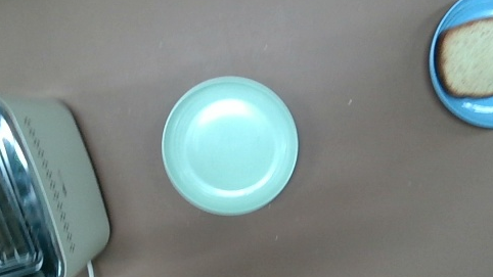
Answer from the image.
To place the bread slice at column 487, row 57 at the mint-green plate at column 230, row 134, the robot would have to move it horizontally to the left in the image.
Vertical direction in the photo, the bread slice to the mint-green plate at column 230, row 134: down.
